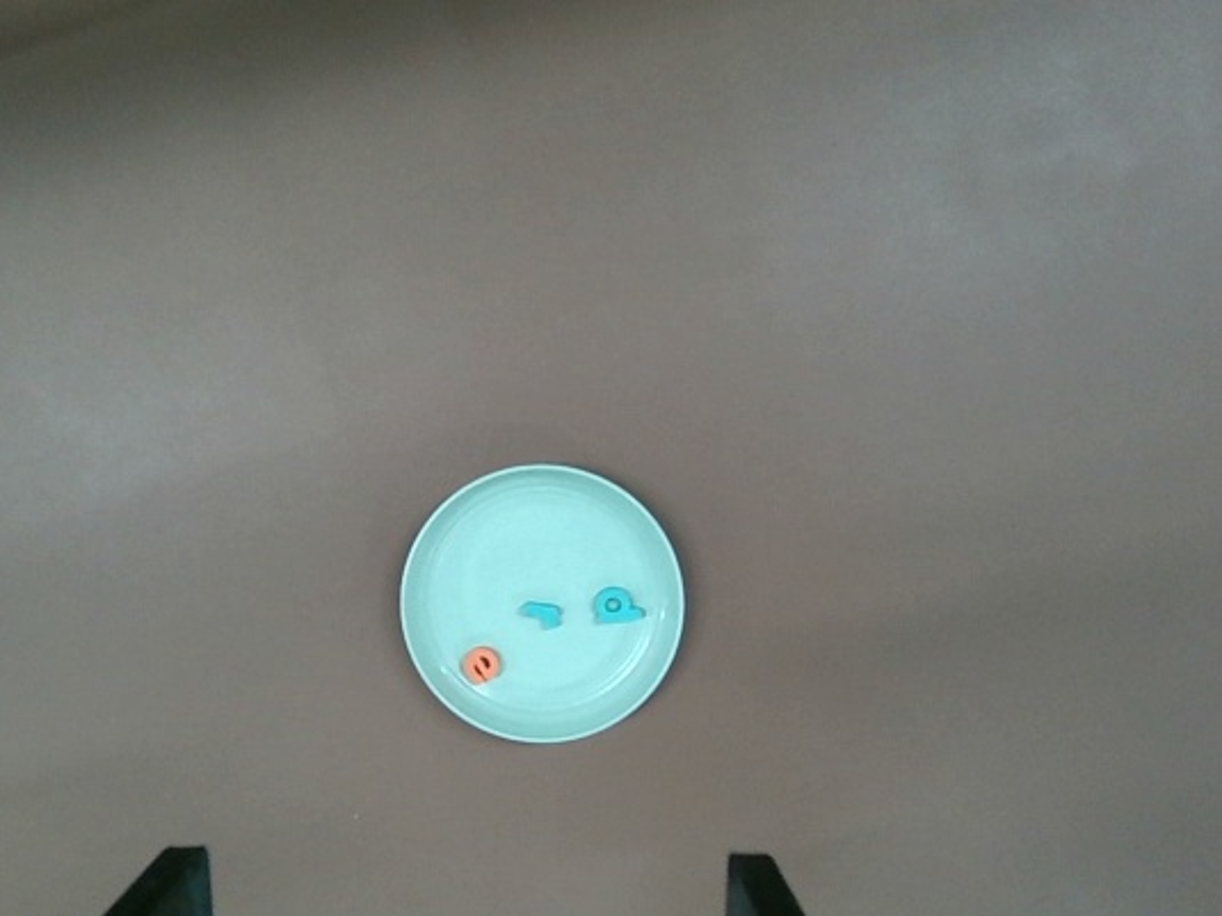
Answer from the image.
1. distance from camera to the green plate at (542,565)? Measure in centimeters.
about 63.7 cm
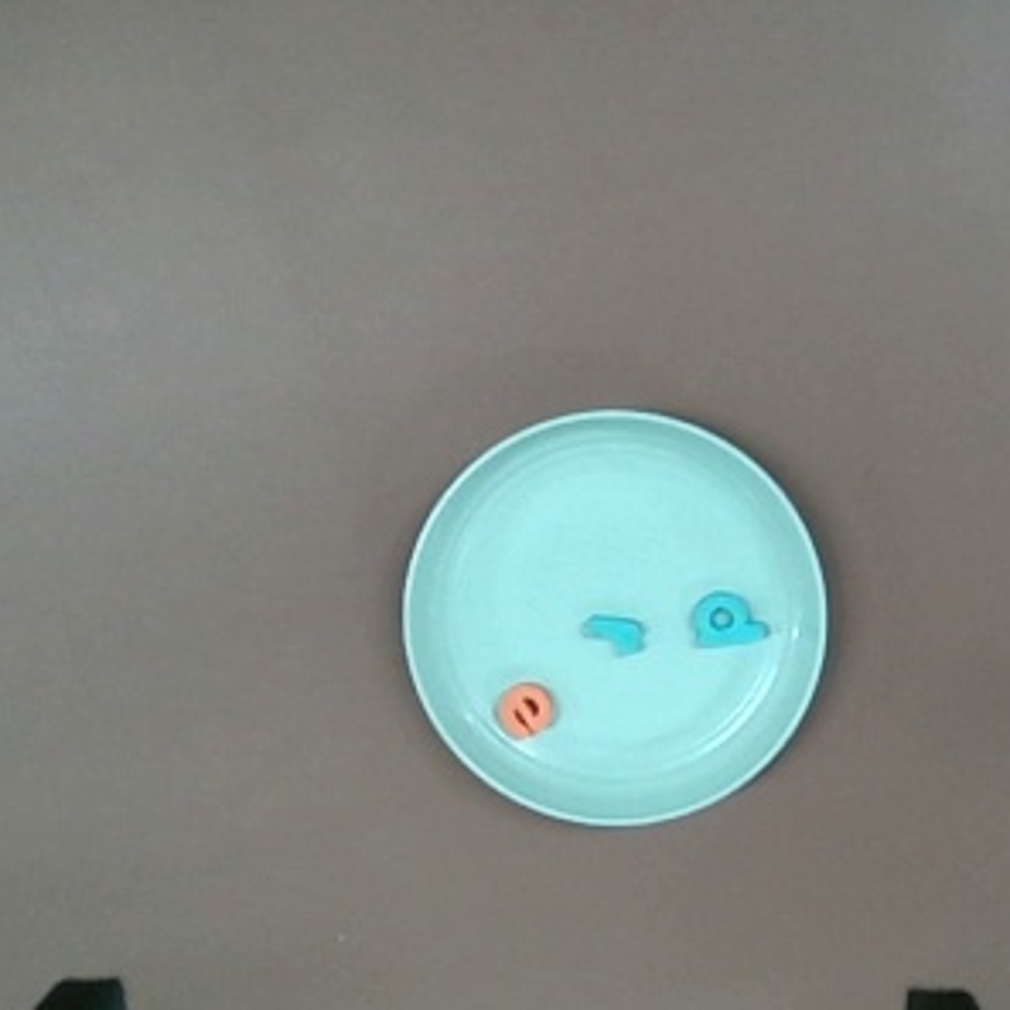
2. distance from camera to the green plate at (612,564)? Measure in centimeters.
about 63.8 cm
